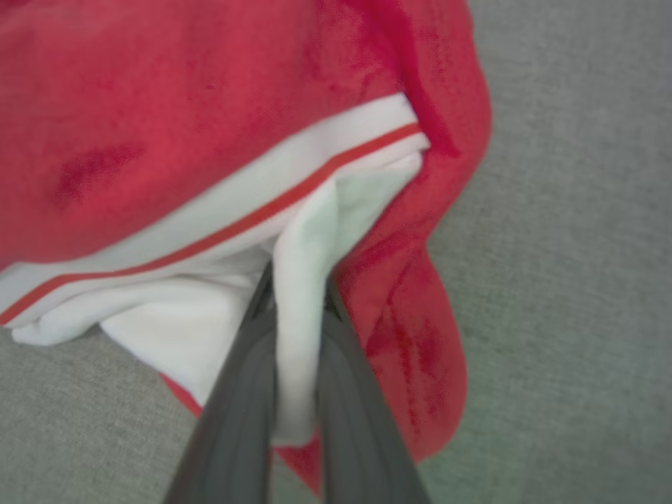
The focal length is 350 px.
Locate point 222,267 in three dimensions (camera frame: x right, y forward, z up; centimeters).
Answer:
(-3.3, 9.5, -0.4)

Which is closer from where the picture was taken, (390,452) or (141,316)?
(390,452)

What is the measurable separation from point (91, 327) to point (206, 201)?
0.198 feet

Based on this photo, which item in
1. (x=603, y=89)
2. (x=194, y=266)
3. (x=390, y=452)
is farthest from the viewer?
(x=603, y=89)

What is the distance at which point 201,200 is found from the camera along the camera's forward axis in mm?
87

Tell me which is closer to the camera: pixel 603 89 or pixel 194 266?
pixel 194 266

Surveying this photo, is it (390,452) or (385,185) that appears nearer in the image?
(390,452)

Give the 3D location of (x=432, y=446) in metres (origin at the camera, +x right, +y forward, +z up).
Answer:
(0.027, 0.100, -0.055)

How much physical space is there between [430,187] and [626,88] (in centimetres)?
8.6

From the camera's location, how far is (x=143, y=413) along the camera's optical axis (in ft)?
0.33

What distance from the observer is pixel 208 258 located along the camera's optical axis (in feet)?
0.30

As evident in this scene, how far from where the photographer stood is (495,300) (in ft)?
0.37

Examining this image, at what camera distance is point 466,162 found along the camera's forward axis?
0.10 metres

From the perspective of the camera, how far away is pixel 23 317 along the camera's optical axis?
3.74 inches

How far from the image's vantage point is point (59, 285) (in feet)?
0.31

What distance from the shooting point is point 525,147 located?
11.9 cm

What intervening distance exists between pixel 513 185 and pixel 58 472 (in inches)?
6.83

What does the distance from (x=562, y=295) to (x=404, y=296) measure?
0.05m

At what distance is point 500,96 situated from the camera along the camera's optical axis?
120 mm

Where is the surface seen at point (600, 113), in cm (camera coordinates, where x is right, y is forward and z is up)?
(8.9, 12.4, 4.7)

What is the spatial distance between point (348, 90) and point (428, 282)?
0.203 feet

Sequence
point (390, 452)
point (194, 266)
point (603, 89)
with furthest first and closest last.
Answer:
point (603, 89) → point (194, 266) → point (390, 452)

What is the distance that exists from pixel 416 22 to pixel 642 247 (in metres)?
0.10
